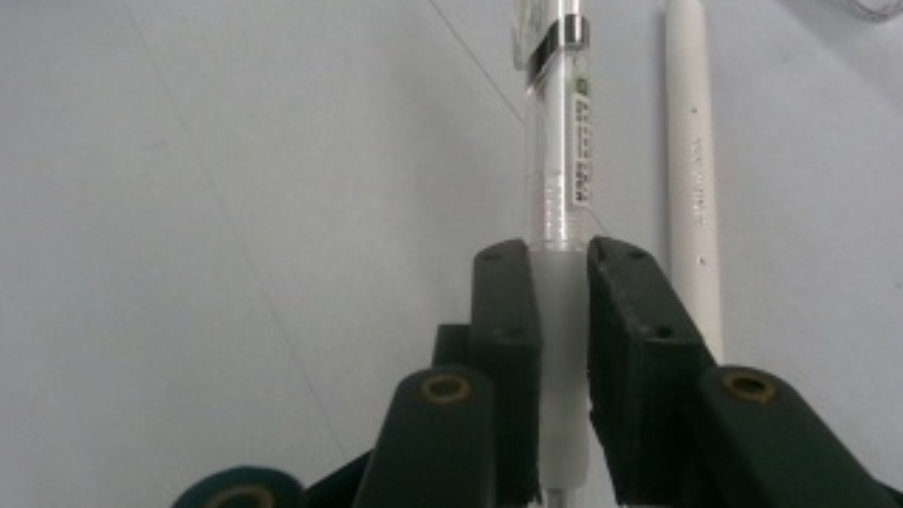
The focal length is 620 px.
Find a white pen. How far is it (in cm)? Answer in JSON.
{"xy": [689, 100], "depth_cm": 18.2}
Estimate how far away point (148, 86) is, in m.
0.20
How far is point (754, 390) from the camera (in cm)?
7.0
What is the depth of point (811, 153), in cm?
18.8
